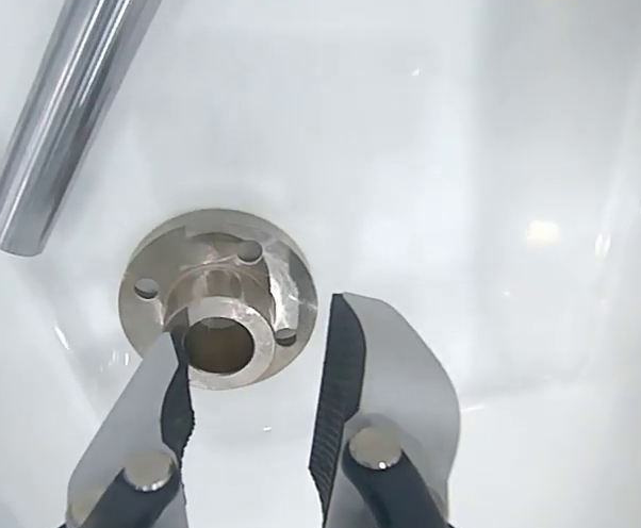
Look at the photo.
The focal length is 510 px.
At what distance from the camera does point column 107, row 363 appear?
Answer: The depth is 162 mm.
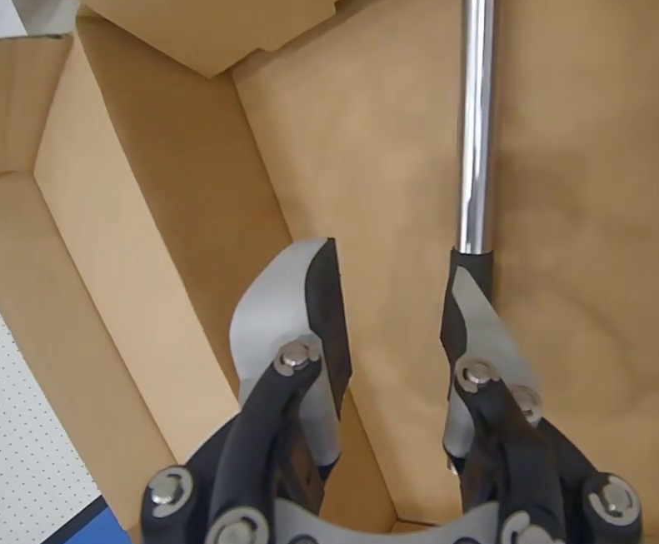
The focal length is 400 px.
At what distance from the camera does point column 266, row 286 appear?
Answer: The depth is 110 mm.
